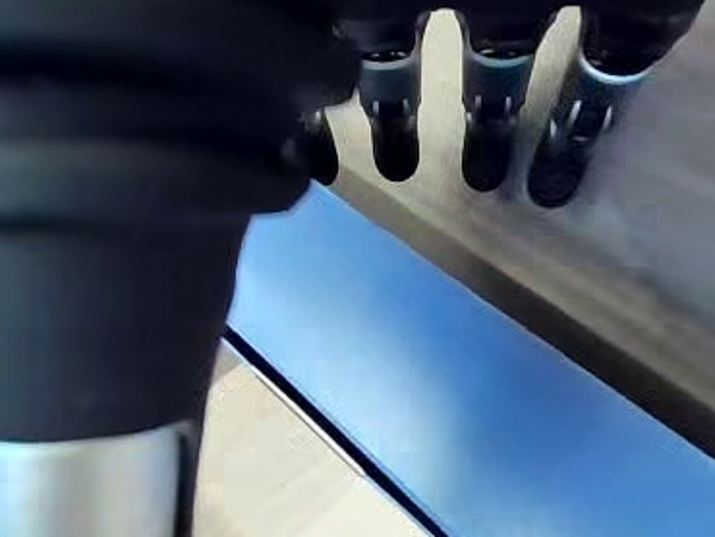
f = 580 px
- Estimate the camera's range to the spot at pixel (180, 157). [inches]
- 1.7 in
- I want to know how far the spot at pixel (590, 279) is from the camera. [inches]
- 5.9 in
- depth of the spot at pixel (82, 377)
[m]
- 0.048 m
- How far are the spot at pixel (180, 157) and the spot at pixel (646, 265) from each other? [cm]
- 12.3 cm
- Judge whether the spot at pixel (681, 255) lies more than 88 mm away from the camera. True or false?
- True
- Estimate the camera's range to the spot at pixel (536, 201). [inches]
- 5.3 in
